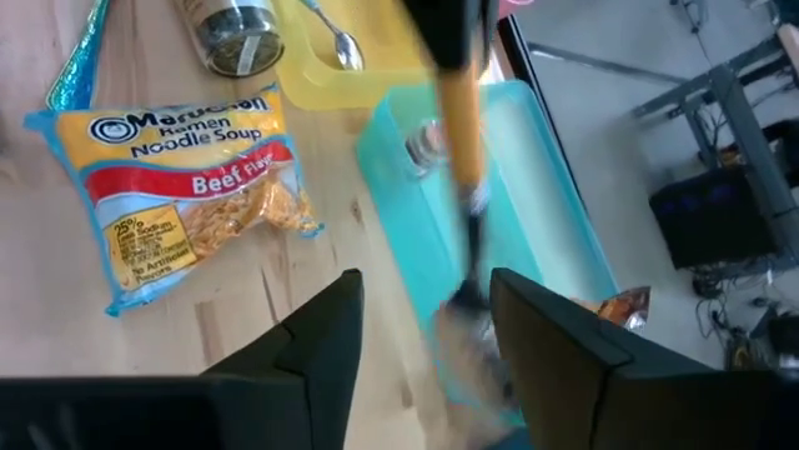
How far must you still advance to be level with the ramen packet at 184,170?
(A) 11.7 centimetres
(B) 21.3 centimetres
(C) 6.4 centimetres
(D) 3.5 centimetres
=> A
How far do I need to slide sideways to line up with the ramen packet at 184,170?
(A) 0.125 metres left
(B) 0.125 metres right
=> A
